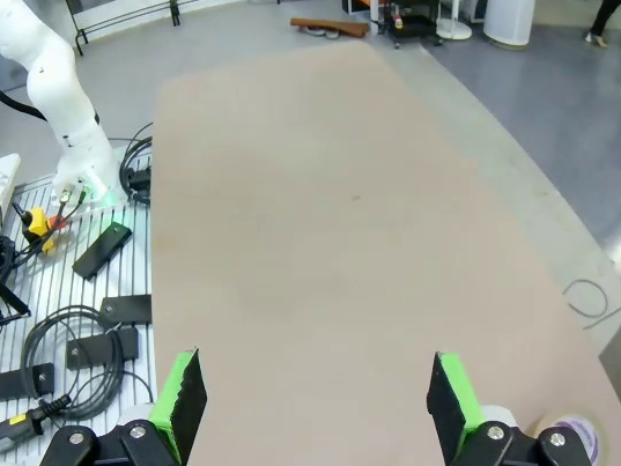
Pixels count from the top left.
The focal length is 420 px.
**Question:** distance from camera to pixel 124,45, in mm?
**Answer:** 3385 millimeters

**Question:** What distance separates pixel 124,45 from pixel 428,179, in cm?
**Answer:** 369.8 centimeters

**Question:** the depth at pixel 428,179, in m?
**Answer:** 0.722 meters

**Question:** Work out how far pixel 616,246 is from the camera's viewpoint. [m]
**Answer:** 1.672 meters

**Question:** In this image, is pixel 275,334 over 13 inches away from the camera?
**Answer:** yes

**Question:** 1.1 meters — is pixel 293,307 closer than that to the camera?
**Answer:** yes

